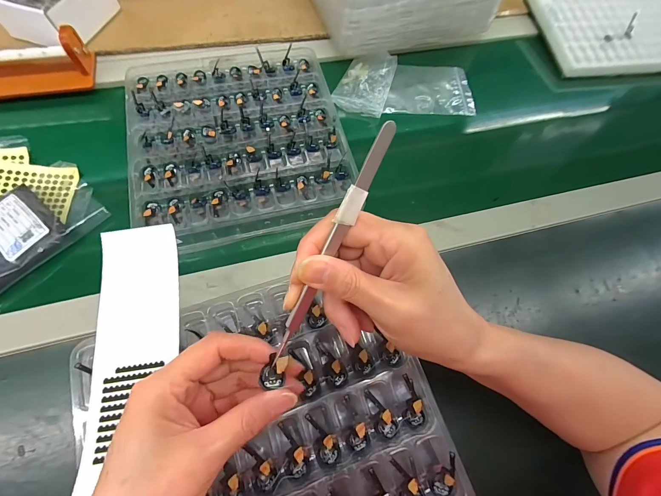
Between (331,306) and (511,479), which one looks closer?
(331,306)

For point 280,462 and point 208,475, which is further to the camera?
point 280,462

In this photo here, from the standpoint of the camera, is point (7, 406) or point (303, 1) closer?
point (7, 406)

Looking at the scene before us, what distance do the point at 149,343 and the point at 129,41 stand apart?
46.9cm

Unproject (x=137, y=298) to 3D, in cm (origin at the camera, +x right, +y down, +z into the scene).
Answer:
(-15.5, 4.1, 25.4)

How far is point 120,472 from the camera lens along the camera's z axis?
0.155 meters

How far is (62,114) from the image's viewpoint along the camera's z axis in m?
0.478

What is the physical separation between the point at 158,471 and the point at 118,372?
0.364 ft

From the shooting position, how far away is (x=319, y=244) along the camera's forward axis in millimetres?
174

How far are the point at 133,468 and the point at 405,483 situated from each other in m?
0.186

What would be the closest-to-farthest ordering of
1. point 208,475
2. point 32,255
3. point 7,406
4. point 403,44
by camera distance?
1. point 208,475
2. point 7,406
3. point 32,255
4. point 403,44

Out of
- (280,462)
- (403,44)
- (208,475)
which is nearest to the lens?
(208,475)

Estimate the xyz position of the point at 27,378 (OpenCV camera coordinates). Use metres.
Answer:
(-0.284, 0.122, 0.297)

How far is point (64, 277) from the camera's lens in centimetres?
37.0

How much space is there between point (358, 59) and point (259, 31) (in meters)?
0.163

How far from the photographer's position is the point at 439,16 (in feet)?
1.478

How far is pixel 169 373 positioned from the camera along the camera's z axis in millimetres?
175

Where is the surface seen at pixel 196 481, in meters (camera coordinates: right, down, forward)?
(-0.068, 0.119, 0.161)

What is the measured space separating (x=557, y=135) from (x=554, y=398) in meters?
0.775

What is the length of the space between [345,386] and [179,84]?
423 mm

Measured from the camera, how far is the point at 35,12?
1.343 feet

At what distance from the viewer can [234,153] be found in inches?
15.18

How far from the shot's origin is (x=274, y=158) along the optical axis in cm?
38.7
